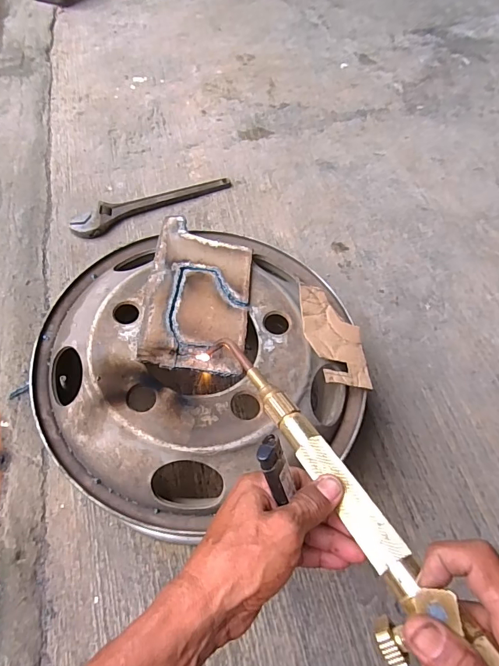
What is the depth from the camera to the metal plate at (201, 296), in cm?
54.8
